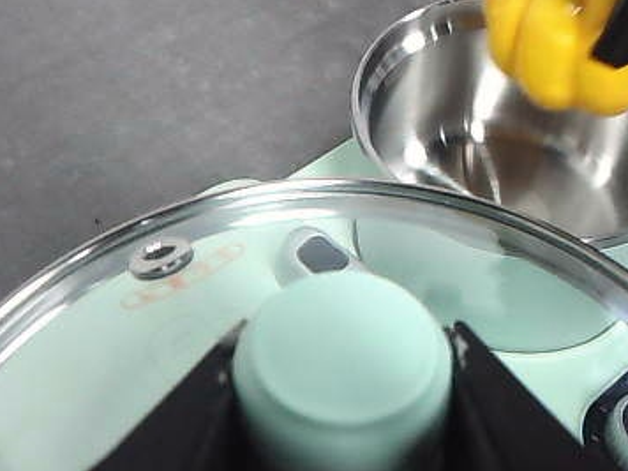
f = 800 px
Does the spot at pixel <547, 353> lie beyond 80 centimeters of the camera? Return a boolean.
Answer: False
does the spot at pixel <136, 261> sit closer to the lens than the spot at pixel <235, 374> does
Return a boolean.
Answer: False
What depth does the camera see the lid at pixel <122, 323> at?
Answer: About 16.3 centimeters
The spot at pixel <152, 14> or the spot at pixel <76, 237>, farther from camera?
Answer: The spot at pixel <152, 14>
How much distance separates the camera from the spot at pixel <418, 39>?
Answer: About 37.8 centimeters
what is distance of the spot at pixel <618, 150> to the camera
Answer: About 40.2 centimeters
How far from the spot at pixel <76, 237> is the lid at pixel <122, 323>?
Answer: About 34.3 centimeters
